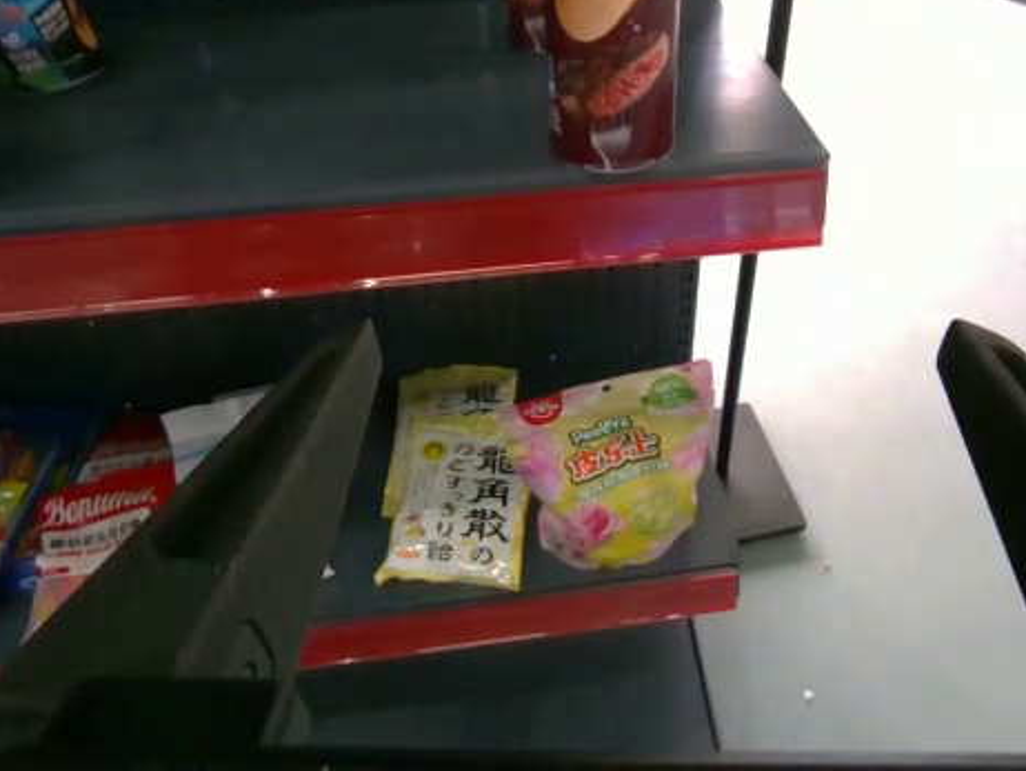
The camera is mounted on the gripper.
[INFO] width (the snack bags): 0.154 m
[INFO] the snack bags distance to camera: 0.604 m
